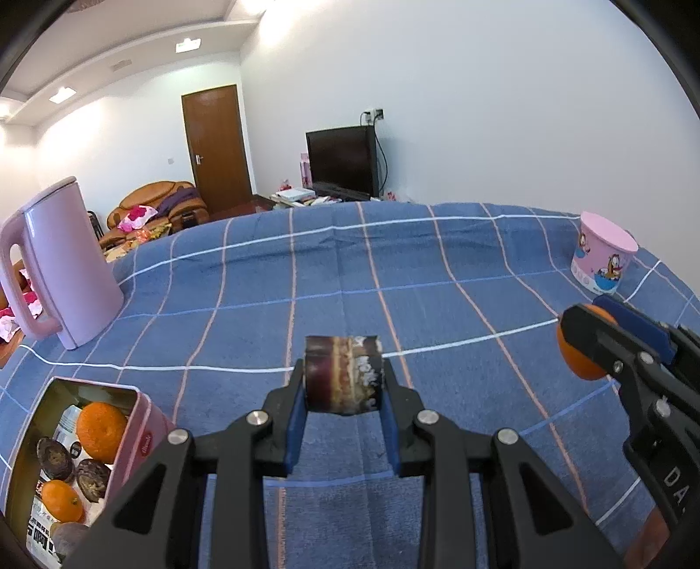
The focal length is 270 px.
Which image half, left or right, should the arm drop a lid in so it is on the other side from the part of the blue checked cloth at [463, 291]?
Answer:
left
Gust hitting the box at [147, 423] on its centre-facing side: would it move left or right in the photo?
Answer:
left
